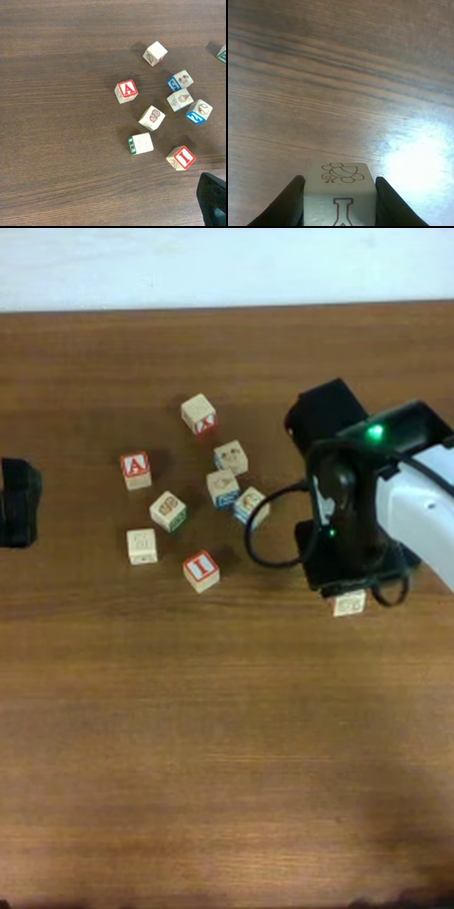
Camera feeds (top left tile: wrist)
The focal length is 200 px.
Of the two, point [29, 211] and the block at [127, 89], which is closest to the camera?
Point [29, 211].
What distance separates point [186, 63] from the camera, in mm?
451 millimetres.
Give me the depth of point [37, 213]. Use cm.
30.9 centimetres.
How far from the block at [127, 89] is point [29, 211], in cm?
25.8 centimetres.
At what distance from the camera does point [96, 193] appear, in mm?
335 millimetres.
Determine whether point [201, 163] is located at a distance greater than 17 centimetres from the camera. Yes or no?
Yes.
